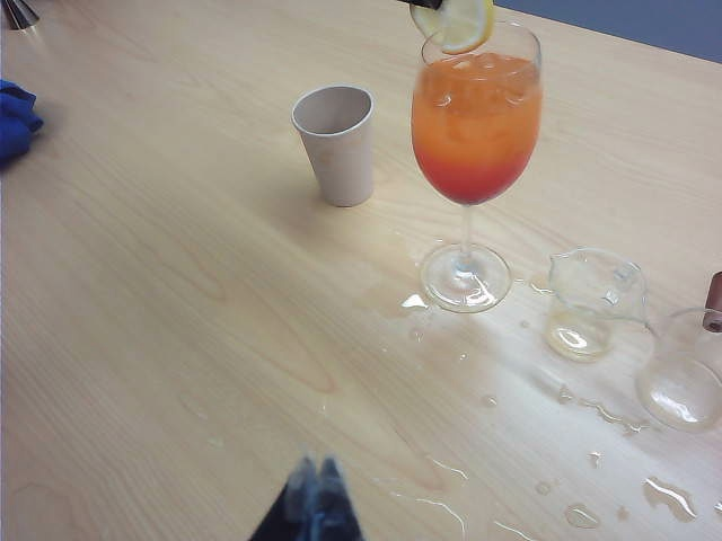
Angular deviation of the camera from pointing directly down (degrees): 40
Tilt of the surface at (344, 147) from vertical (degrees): 10
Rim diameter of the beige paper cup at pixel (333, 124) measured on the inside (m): 0.068
